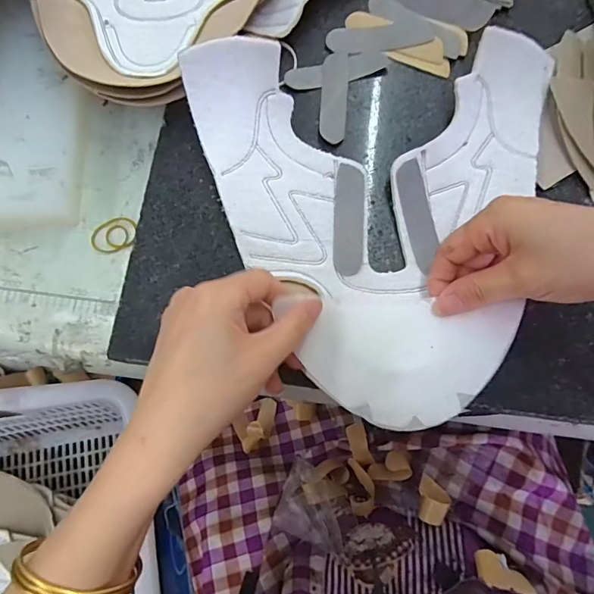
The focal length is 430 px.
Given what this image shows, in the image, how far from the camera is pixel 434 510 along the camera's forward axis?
0.373 metres

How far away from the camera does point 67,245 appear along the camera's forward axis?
1.081 feet

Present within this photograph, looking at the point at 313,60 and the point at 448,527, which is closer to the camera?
the point at 313,60

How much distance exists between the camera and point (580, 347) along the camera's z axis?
0.288 m

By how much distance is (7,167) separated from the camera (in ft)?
1.020

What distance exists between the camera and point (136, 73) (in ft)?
1.061

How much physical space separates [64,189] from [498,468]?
0.412 m

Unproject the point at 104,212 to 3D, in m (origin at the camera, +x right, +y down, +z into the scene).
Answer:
(-0.149, -0.065, 0.335)

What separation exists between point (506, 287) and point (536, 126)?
157mm

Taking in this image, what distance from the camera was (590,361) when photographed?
0.937 ft

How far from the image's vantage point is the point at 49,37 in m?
0.319

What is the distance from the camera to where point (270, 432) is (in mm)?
514

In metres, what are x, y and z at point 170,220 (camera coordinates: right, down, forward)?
(-0.091, -0.055, 0.311)

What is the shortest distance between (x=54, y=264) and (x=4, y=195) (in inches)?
2.22

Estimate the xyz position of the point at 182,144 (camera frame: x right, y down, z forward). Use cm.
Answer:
(-8.6, -11.5, 32.7)

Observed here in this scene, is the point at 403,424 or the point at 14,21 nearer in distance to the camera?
the point at 403,424

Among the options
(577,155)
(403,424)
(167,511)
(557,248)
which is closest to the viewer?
(557,248)

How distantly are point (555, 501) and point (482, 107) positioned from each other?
0.328 metres

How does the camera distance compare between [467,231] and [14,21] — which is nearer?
[467,231]

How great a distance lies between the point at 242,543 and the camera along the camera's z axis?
1.389ft

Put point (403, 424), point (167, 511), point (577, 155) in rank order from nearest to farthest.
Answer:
point (403, 424)
point (577, 155)
point (167, 511)

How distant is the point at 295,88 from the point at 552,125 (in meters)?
0.195

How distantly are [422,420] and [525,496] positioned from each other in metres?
0.203
